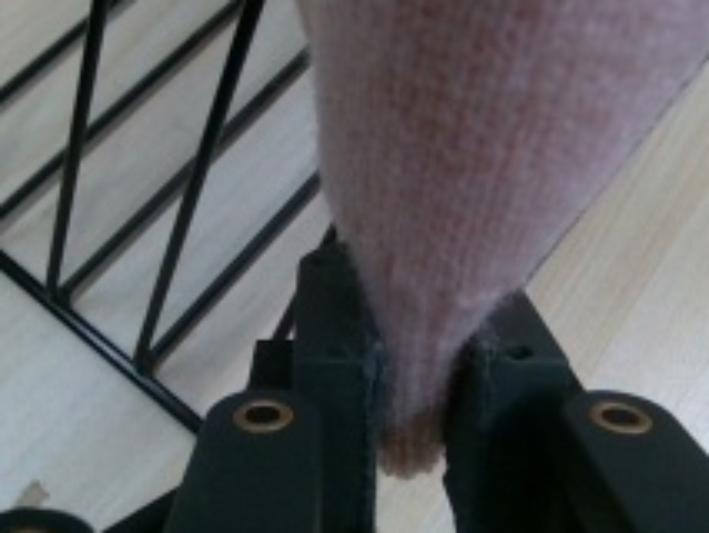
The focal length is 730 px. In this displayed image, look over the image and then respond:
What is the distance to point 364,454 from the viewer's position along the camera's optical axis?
0.269ft

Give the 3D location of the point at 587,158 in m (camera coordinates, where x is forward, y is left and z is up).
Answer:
(0.063, -0.020, 0.009)

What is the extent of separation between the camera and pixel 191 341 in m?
0.204

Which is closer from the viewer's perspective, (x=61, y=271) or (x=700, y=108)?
(x=61, y=271)

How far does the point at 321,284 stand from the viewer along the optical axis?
0.093 m

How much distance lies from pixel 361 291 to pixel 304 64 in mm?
175

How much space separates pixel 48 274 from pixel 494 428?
0.489 ft

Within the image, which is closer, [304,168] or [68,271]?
[68,271]

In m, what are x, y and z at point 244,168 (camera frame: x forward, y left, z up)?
(0.228, 0.035, 0.031)

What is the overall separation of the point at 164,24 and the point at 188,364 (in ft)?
0.394

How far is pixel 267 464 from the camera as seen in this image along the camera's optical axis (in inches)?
2.56

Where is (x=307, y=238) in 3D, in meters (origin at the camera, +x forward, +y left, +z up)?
(0.222, 0.015, 0.009)

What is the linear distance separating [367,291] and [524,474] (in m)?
0.027

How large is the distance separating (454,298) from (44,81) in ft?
0.657

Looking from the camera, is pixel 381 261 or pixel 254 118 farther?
pixel 254 118

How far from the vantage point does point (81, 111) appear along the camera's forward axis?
0.512 ft

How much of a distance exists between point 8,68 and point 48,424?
0.120 metres

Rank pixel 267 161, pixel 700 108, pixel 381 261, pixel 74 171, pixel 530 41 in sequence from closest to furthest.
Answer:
1. pixel 530 41
2. pixel 381 261
3. pixel 74 171
4. pixel 267 161
5. pixel 700 108

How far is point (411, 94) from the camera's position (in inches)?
2.41

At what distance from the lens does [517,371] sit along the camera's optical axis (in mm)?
78

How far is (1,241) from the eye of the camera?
0.209 meters

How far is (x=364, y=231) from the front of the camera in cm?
7.6

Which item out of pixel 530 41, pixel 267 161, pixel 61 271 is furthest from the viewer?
pixel 267 161
